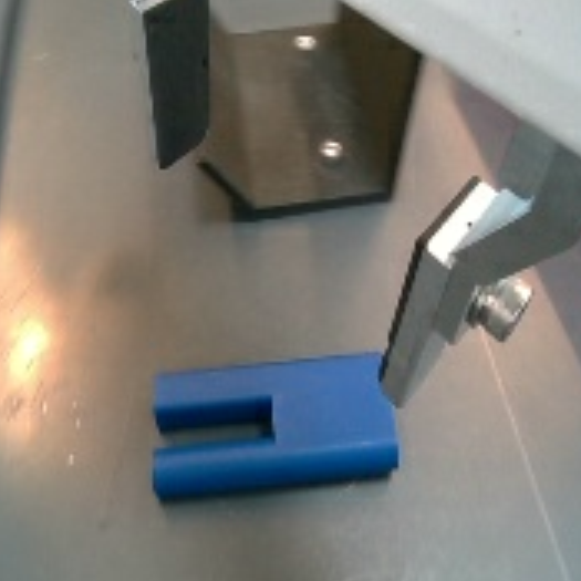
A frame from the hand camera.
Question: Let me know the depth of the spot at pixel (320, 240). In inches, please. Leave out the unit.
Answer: 11

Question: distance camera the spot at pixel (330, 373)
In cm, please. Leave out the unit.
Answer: 22

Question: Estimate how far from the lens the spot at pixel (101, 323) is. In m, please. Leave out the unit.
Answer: 0.25

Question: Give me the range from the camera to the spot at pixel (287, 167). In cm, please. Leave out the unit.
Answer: 29

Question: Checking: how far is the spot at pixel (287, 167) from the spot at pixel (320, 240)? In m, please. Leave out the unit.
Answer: 0.04

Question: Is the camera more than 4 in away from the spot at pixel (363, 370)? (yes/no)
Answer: Yes

